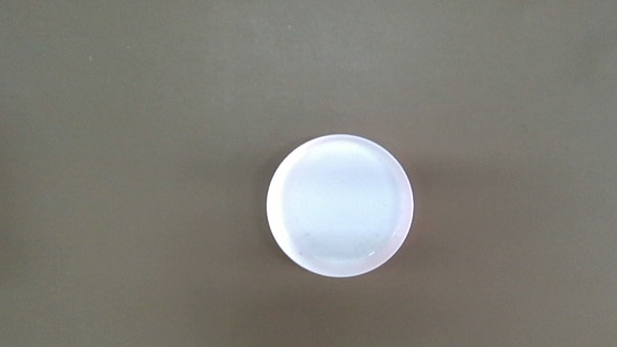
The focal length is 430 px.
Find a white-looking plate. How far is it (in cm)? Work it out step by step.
Location: (339, 192)
Endpoints: (289, 256), (391, 154)
Size in the image = √((391 − 289)² + (256 − 154)²) = 144 px
True size ≈ 18.5 cm
Depth = focal length × true size ÷ size in the image = 430 × 18.5 ÷ 144 = 55.2 cm
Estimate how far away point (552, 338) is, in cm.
60.5
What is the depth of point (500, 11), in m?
0.487
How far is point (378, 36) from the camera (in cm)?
49.6
